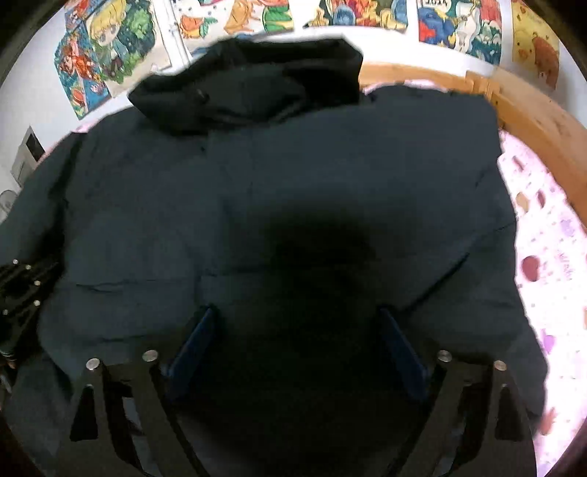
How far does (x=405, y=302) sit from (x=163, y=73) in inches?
11.13

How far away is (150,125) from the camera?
0.652ft

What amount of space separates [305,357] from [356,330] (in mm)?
29

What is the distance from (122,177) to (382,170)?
9.60 inches

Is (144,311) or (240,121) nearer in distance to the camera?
(144,311)

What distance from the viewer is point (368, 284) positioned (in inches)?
4.39

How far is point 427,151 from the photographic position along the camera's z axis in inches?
4.89

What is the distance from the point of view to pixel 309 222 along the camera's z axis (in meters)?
0.128

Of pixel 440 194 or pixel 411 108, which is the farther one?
pixel 411 108

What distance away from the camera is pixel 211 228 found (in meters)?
0.144

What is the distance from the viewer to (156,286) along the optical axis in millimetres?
131

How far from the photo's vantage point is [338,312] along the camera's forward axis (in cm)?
11.0

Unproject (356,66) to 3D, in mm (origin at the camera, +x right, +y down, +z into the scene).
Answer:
(51, -150, 139)

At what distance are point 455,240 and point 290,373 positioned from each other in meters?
0.113

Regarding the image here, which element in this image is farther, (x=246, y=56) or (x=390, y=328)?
(x=246, y=56)

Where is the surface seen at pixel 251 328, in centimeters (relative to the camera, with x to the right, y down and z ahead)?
(-2.3, 4.4, 11.3)

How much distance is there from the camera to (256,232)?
5.27 inches
